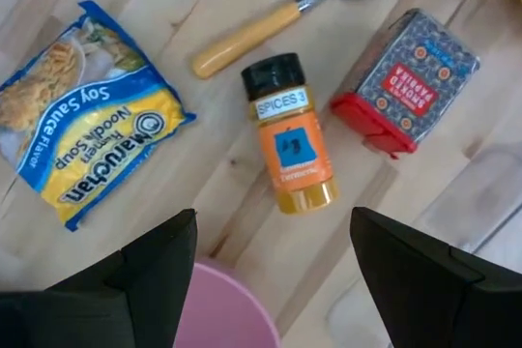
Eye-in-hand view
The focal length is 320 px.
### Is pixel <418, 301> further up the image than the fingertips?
no

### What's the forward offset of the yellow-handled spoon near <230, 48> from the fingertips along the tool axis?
approximately 17.0 cm

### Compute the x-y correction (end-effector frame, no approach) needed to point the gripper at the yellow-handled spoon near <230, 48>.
2.8 cm left, 5.9 cm up

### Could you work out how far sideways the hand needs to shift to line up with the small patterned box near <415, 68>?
10.3 cm right

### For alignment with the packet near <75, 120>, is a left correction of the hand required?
yes

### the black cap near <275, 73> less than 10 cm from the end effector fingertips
no

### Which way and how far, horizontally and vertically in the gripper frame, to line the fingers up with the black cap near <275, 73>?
0.6 cm right, 4.3 cm up

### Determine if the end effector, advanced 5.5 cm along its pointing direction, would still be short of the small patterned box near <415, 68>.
yes

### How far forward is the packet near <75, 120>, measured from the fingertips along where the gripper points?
approximately 12.4 cm

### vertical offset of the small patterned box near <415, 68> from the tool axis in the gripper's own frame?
4.7 cm up

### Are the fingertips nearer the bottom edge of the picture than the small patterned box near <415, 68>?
yes

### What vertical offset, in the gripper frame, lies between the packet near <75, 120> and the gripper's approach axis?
1.2 cm up

